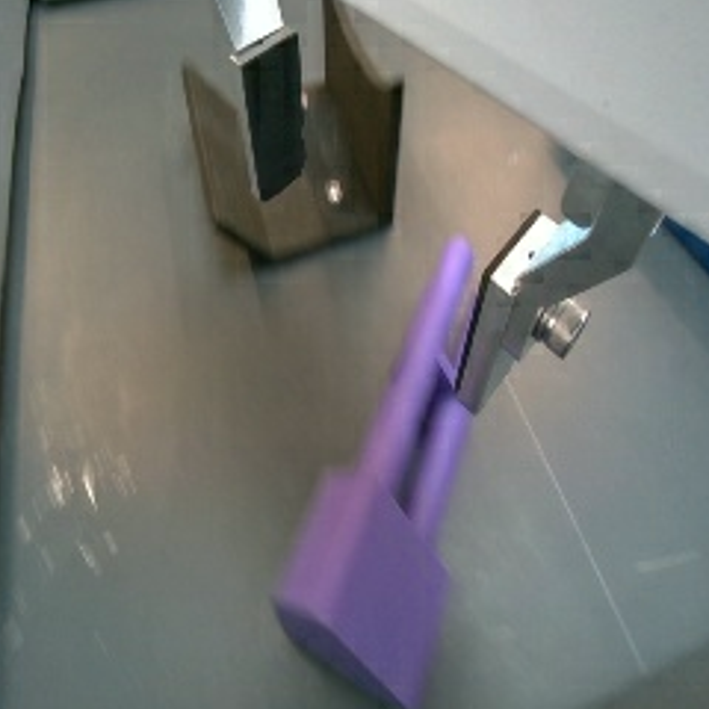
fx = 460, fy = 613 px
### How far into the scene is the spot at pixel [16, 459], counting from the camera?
219 mm

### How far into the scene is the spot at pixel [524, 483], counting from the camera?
218 mm

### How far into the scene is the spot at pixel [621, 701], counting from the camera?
173 mm

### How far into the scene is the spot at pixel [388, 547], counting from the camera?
160 mm

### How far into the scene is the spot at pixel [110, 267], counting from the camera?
273 mm

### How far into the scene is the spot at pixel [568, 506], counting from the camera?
213 mm

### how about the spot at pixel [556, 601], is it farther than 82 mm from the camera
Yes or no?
yes

